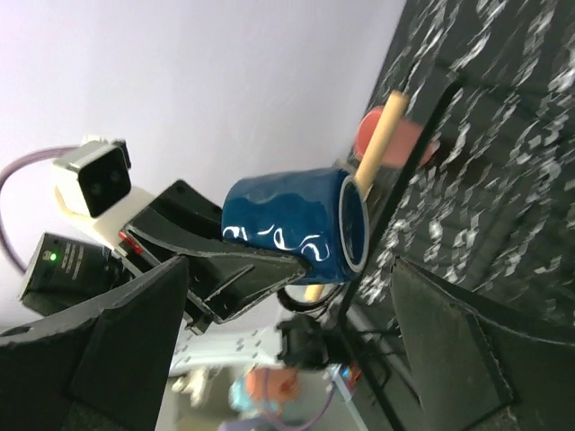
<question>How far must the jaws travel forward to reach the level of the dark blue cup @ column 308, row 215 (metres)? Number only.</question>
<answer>0.064</answer>
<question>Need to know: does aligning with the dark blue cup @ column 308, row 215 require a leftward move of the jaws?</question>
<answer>No</answer>
